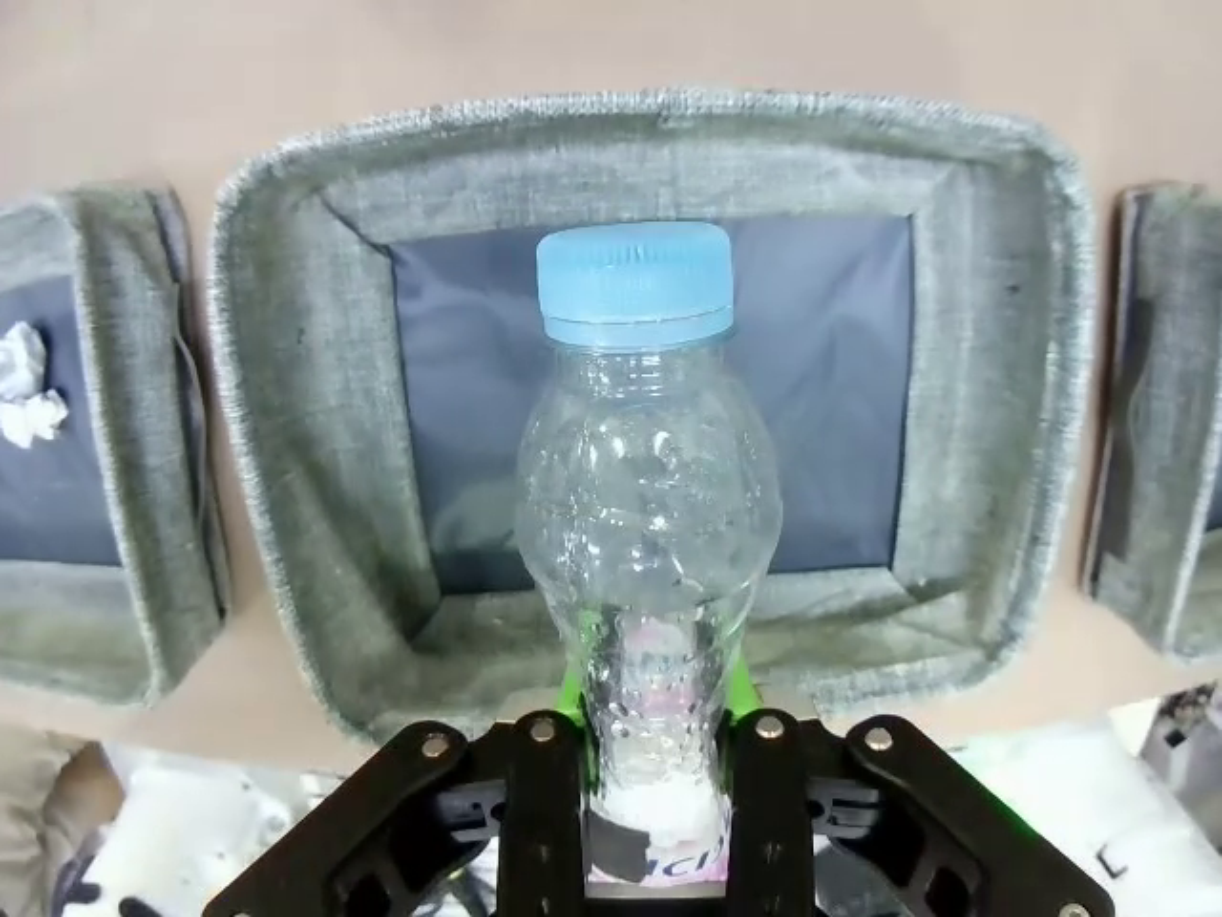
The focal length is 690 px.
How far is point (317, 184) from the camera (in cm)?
21.2
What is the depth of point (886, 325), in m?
0.27
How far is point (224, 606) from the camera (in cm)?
29.7
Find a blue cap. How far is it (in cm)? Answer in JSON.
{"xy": [625, 285], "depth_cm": 9.2}
